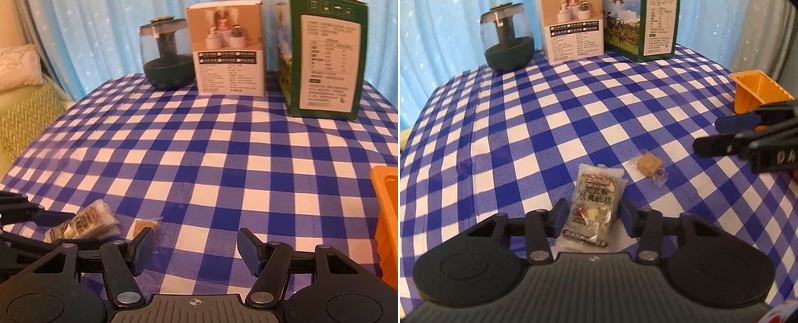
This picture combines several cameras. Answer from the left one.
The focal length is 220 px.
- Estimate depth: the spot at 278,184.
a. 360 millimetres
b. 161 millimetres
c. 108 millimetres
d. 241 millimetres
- d. 241 millimetres
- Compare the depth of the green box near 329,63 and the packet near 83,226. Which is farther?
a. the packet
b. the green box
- b. the green box
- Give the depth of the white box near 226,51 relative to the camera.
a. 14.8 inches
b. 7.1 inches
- a. 14.8 inches
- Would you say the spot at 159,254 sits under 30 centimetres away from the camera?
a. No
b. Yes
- b. Yes
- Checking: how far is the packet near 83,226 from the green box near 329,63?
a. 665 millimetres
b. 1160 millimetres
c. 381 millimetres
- c. 381 millimetres
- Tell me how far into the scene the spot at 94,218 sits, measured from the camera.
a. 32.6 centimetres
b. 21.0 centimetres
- b. 21.0 centimetres
